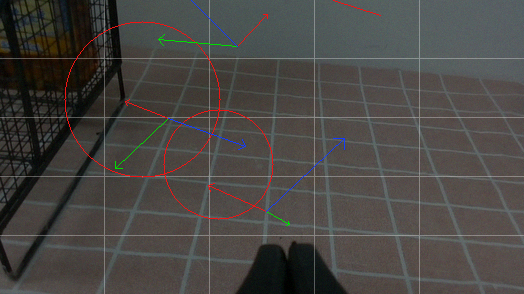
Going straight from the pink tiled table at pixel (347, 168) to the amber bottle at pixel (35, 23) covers two hundred eighty-seven millimetres.
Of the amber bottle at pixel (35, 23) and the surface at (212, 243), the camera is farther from the amber bottle at pixel (35, 23).
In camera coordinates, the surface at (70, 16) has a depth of four hundred seven millimetres.
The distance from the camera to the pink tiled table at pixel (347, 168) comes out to four hundred twenty-one millimetres.
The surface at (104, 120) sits four hundred sixty-three millimetres from the camera.
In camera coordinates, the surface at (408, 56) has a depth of five hundred seventy-eight millimetres.
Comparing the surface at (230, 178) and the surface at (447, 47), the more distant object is the surface at (447, 47).
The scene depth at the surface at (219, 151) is four hundred thirty-one millimetres.
